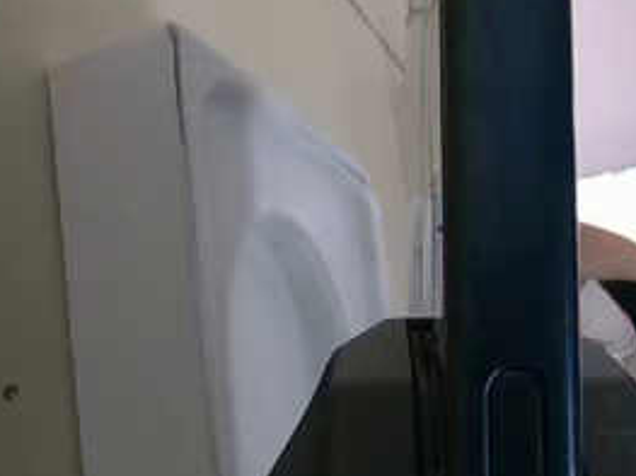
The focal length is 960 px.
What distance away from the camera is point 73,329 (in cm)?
14.9

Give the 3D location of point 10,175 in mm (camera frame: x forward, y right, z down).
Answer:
(144, -45, -9)

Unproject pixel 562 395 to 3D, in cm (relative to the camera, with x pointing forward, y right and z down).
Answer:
(6.0, 1.6, 1.0)

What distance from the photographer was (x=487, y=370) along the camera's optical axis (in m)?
0.061

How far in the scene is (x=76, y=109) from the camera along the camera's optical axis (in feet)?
0.511

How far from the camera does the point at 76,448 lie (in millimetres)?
144

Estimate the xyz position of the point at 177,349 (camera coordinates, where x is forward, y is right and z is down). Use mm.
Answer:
(146, -21, 17)

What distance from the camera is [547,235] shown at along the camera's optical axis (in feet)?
0.204

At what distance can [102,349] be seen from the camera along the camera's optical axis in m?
0.148

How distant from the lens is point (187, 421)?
144mm

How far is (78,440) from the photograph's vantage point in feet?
0.474

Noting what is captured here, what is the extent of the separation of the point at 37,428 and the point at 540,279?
9.7 cm

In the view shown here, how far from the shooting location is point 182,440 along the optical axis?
0.143 metres
